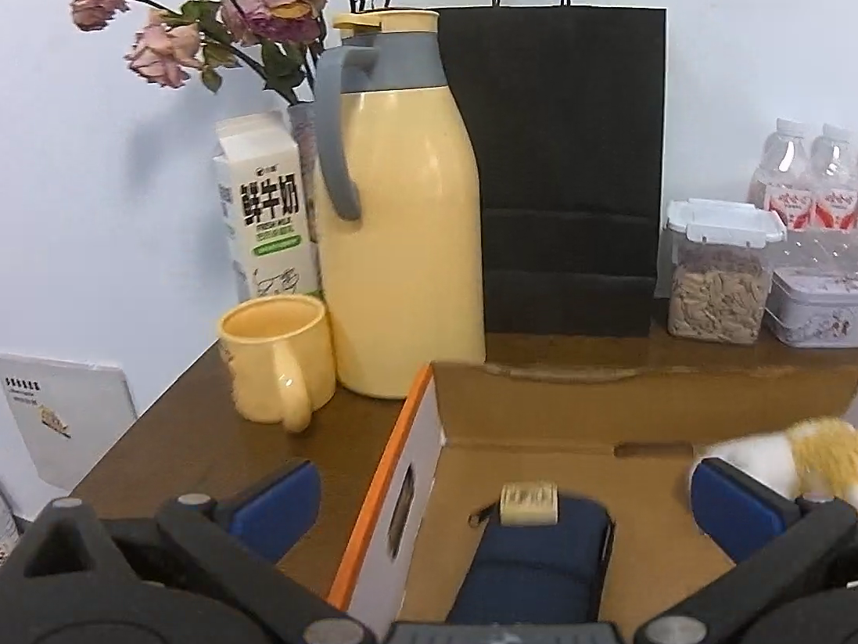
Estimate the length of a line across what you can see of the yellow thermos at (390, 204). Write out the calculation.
Actual size ≈ 13.4 cm
Opposite edges: (314, 208), (480, 201)
Apparent size = √((480 - 314)² + (208 - 201)²) = 166 px
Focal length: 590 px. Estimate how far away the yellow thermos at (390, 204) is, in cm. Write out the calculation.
Distance = focal length · actual size / apparent size = 590 · 13.4 / 166 = 47.6 cm
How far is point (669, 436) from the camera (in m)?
0.410
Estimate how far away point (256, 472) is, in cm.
39.4
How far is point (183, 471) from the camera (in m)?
0.387
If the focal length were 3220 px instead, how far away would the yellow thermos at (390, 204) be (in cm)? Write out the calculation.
Distance = focal length · actual size / apparent size = 3220 · 13.4 / 166 = 259.9 cm
